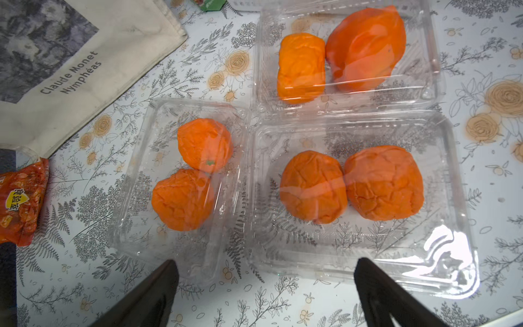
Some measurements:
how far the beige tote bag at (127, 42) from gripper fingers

Close to 0.358 m.

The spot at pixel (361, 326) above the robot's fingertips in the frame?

No.

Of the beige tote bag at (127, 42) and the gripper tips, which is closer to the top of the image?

The beige tote bag at (127, 42) is closer to the top edge than the gripper tips.

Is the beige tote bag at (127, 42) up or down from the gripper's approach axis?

It's up in the gripper's frame.

